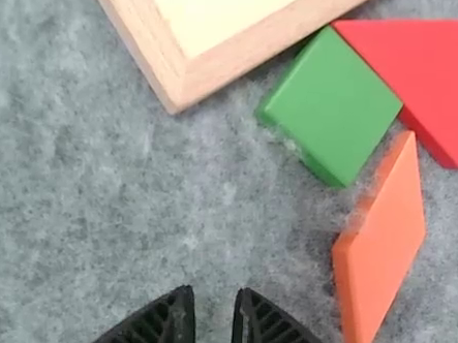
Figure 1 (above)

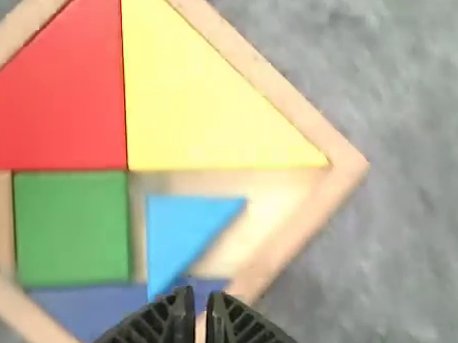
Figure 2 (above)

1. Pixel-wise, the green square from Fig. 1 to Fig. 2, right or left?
left
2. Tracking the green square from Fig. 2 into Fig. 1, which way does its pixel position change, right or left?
right
